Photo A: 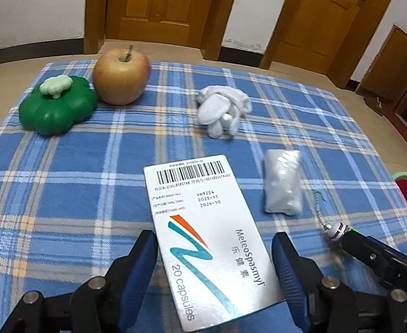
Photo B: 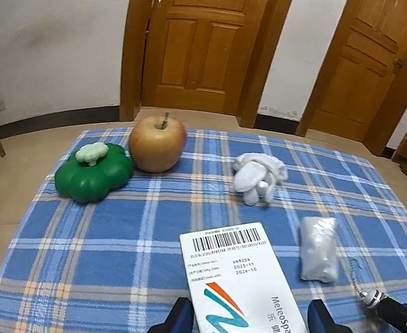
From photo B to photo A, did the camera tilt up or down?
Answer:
down
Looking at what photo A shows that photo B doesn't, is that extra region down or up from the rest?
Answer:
down
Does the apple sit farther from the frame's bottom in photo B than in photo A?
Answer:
no
